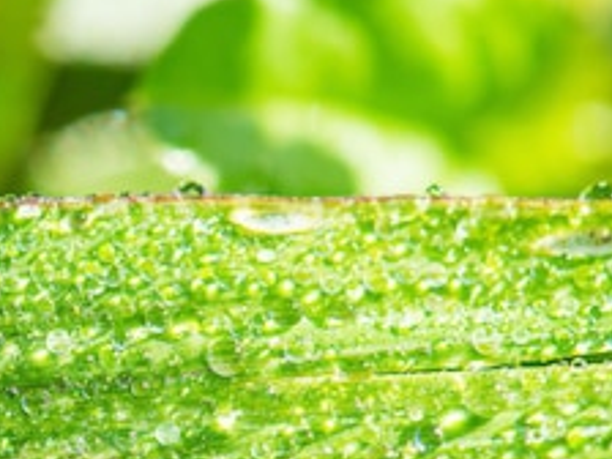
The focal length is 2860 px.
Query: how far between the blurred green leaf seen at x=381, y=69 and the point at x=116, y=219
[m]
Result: 0.020
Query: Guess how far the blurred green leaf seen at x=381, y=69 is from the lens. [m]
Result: 0.084
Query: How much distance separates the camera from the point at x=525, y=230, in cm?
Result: 6.7
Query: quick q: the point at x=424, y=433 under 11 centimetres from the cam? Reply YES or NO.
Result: YES
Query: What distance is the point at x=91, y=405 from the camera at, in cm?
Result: 6.6
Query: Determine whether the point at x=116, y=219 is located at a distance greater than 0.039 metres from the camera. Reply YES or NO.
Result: YES
